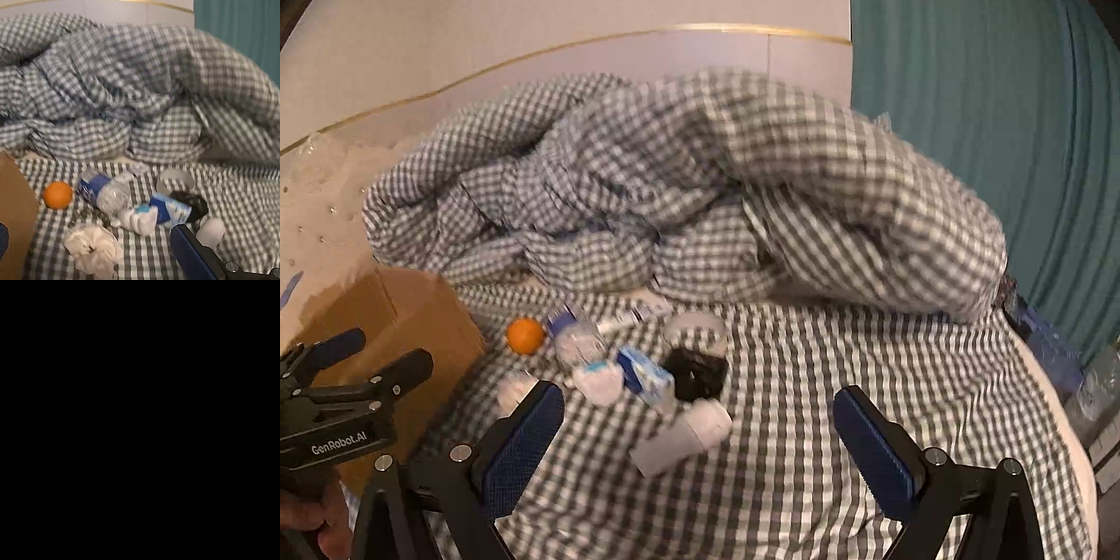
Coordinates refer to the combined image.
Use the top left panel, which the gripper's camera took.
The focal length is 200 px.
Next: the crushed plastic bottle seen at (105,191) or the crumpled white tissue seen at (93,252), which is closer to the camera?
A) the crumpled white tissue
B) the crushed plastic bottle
A
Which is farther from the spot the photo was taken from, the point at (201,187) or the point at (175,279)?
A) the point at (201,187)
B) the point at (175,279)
A
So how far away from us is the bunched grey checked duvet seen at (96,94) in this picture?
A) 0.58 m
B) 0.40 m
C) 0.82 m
B
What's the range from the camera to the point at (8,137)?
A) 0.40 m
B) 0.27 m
A
